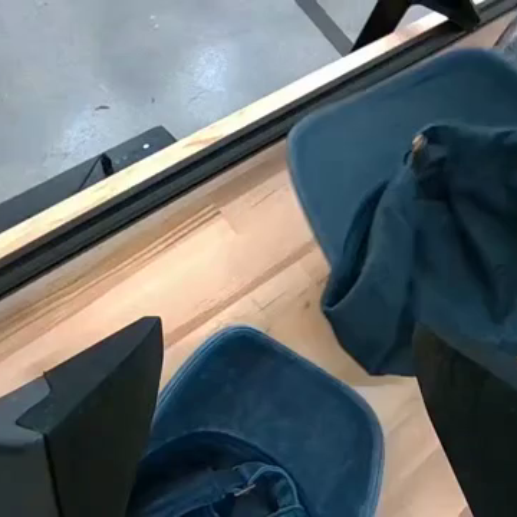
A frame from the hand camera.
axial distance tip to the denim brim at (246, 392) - 17.7 centimeters
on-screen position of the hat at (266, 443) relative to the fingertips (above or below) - below
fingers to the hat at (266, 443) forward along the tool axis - 16.1 centimeters
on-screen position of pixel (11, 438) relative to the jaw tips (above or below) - below
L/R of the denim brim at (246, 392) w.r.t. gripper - left
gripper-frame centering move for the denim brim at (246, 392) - 1.7 centimeters to the left, 14.0 centimeters down
